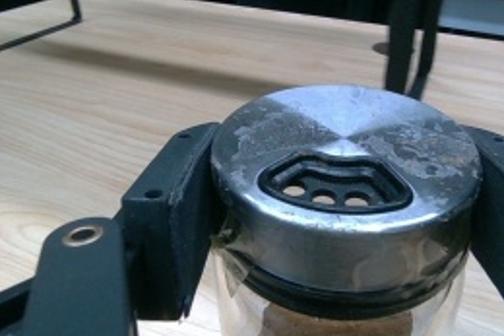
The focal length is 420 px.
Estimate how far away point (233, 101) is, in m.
0.371
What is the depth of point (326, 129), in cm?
9.1
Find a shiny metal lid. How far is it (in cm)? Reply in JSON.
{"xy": [347, 166], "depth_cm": 8.2}
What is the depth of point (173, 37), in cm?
51.3
